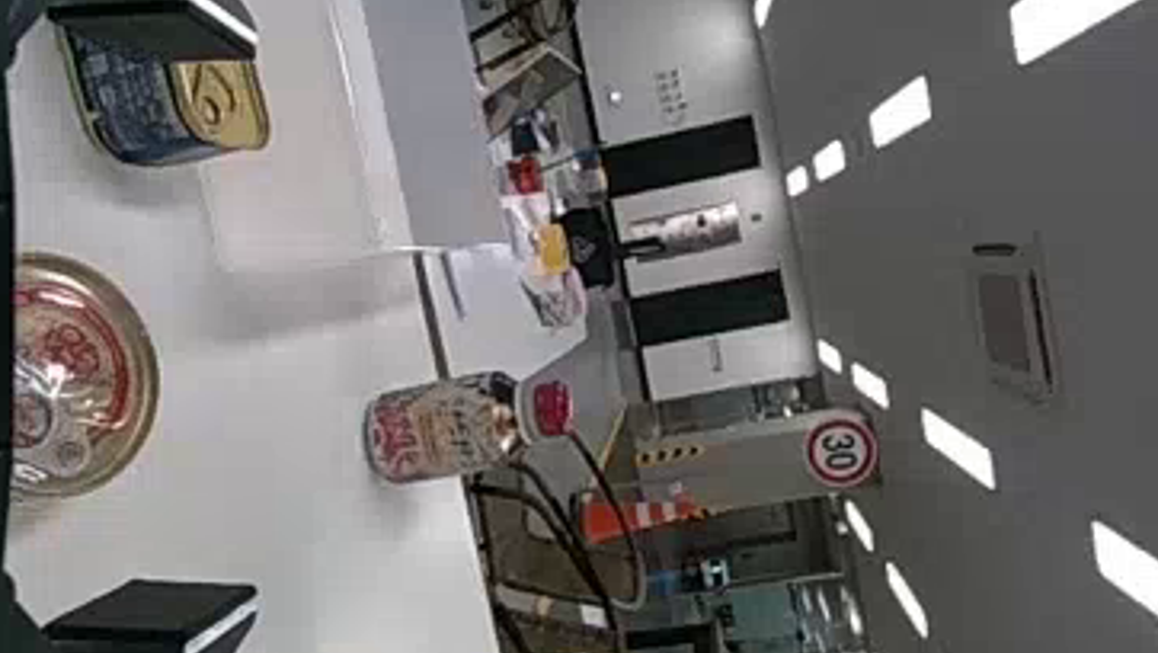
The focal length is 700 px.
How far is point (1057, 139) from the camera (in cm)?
291.6
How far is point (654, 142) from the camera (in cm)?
820.4
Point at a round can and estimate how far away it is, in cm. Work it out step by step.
Position in the image: (81, 376)
Edge pixels: (84, 491), (89, 267)
Span in the image = sqrt((89 - 84)^2 + (491 - 267)^2) = 224 px
Real span ≈ 7.5 cm
Distance = focal length * real span / span in the image = 700 * 7.5 / 224 = 23.4 cm
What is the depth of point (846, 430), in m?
4.52
